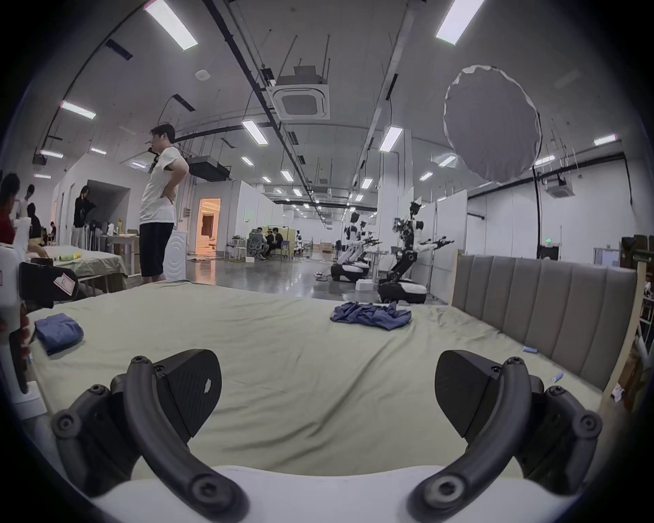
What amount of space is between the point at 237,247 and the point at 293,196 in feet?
10.690

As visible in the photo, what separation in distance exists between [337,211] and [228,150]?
5.137m

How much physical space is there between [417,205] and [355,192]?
5.503 m

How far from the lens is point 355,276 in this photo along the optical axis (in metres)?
4.113

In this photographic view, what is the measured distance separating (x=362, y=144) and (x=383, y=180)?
174.7 cm

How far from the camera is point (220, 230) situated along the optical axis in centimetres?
662.8

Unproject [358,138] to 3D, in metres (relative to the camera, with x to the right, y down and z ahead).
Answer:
(1.137, -4.505, 6.082)

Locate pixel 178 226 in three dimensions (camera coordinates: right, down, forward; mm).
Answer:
(-5736, -1359, 5982)

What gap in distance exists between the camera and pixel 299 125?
229.99 inches

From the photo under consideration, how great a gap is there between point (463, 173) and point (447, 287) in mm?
6741

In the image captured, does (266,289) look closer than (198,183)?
Yes

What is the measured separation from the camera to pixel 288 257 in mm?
7174

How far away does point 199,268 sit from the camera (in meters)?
4.147

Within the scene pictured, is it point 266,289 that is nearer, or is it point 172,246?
point 172,246

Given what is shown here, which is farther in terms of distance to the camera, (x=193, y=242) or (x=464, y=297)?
(x=193, y=242)

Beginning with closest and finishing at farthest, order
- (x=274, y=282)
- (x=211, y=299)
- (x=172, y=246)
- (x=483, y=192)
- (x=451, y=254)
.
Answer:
(x=211, y=299) → (x=172, y=246) → (x=451, y=254) → (x=274, y=282) → (x=483, y=192)

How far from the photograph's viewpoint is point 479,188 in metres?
6.188

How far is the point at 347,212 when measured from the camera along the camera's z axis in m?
7.464

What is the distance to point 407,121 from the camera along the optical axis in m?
4.836

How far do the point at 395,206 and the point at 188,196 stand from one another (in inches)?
309.92

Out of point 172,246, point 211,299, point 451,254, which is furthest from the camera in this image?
point 451,254

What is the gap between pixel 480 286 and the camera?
0.823 metres

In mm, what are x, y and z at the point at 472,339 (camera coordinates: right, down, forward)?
(581, 307, 588)
